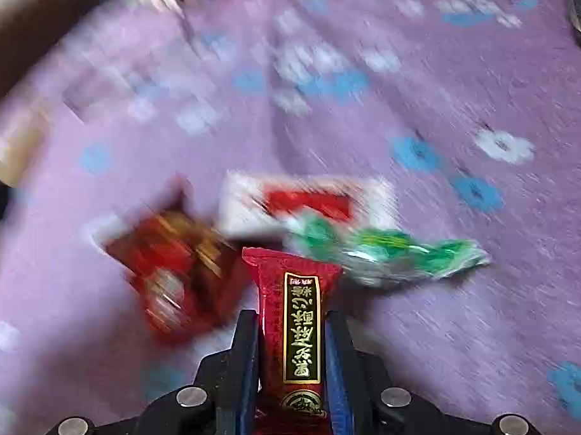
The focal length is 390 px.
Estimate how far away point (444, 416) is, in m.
0.071
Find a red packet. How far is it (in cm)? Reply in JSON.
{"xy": [293, 287], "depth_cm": 12.4}
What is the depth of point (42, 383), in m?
0.156
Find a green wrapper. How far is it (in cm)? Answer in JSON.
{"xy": [372, 256], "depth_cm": 13.9}
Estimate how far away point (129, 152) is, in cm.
25.5
